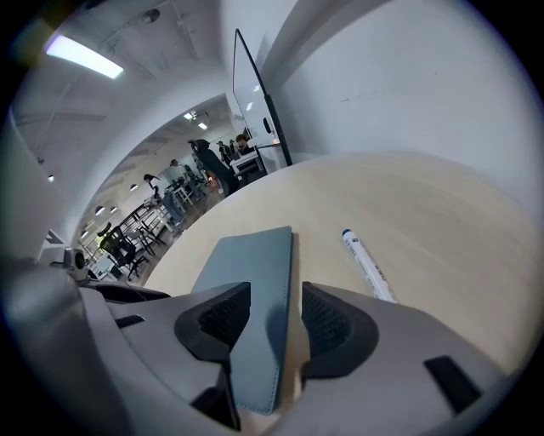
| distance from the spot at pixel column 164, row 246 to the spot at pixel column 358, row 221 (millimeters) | 3608 |
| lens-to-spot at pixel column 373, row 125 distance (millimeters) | 437 |
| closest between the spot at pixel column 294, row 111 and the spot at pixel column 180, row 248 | spot at pixel column 180, row 248 |
